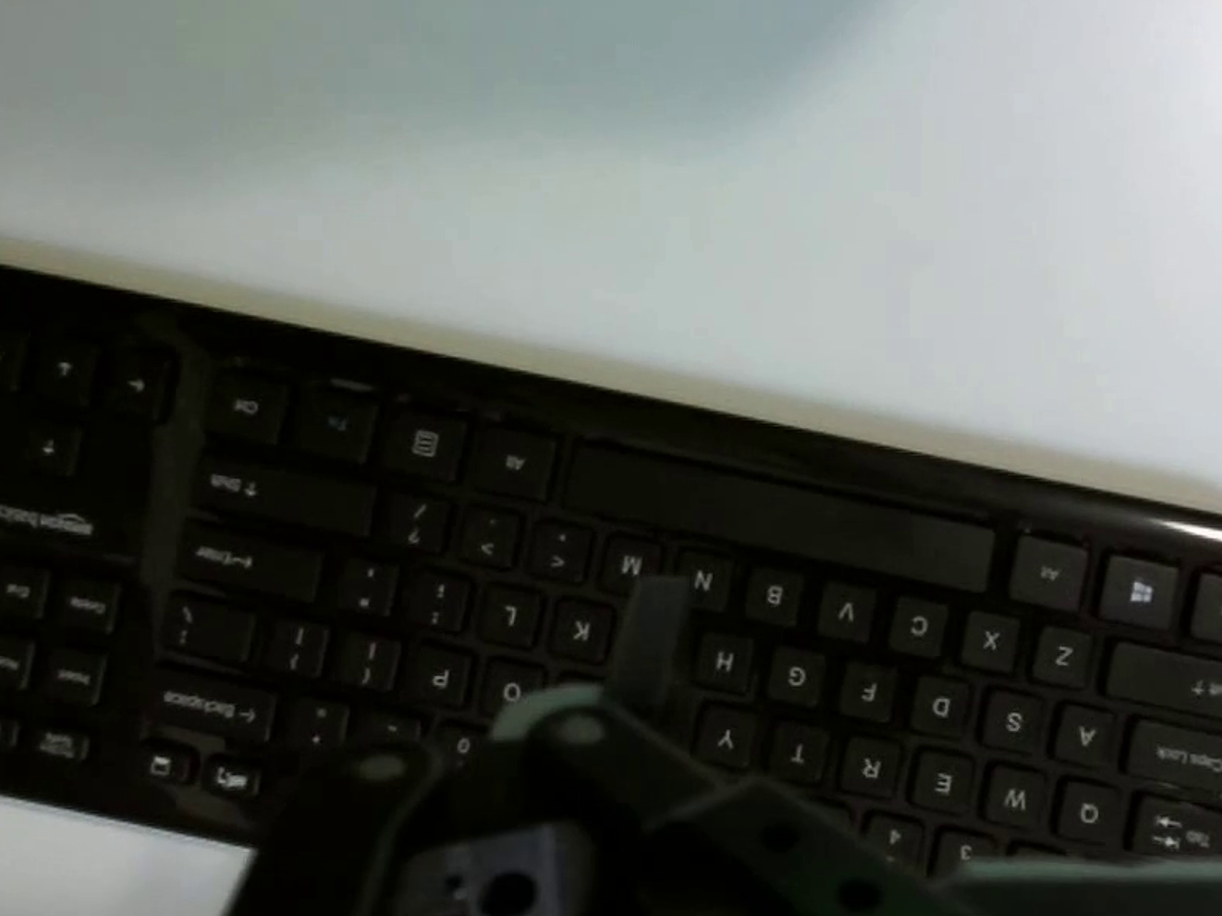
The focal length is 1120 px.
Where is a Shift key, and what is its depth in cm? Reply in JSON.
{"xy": [236, 487], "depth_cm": 29.5}
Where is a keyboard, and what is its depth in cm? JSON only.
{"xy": [202, 545], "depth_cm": 29.5}
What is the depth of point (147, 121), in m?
0.308
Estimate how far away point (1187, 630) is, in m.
0.288
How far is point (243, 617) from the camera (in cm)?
29.4
